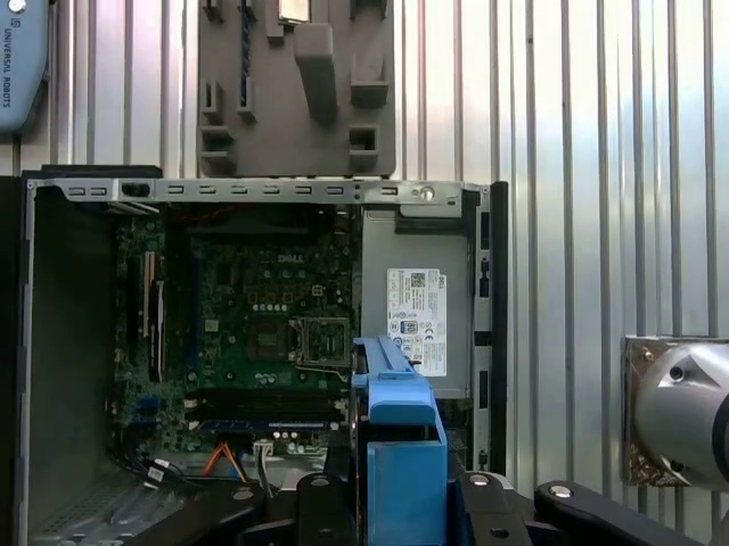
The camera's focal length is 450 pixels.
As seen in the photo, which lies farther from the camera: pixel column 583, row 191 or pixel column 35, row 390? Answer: Pixel column 583, row 191 is further.
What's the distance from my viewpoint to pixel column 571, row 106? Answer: That's 19.5 inches.
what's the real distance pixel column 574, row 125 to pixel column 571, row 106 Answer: My estimate is 0.9 inches.
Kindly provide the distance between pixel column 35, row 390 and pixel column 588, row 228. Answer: Somewhere around 20.9 inches.
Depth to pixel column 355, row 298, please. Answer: About 18.5 inches.
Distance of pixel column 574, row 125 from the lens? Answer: Around 19.5 inches.
